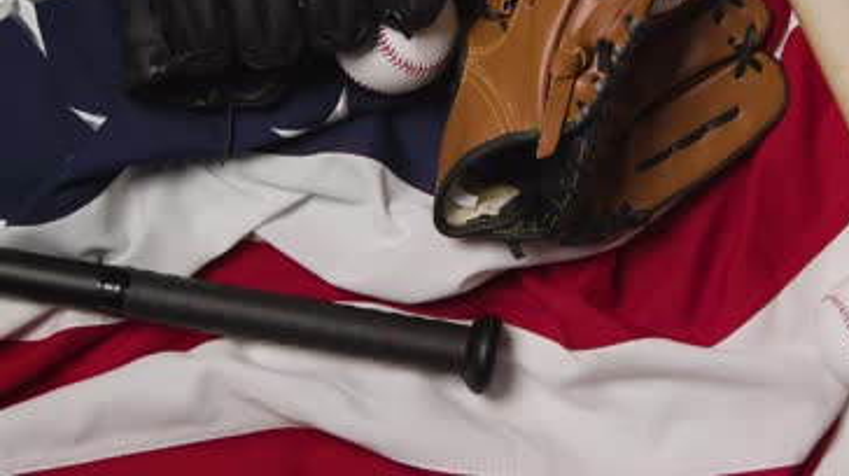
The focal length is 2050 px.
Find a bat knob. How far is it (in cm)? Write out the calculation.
Location: (481, 353)
Edge pixels: (474, 390), (488, 316)
Size in pixels = √((488 - 474)² + (390 - 316)²) = 75 px
Actual size ≈ 4.4 cm
Distance from the camera = focal length · actual size / size in pixels = 2050 · 4.4 / 75 = 120.3 cm
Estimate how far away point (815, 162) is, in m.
1.248
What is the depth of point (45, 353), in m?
1.228
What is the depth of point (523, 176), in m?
1.232
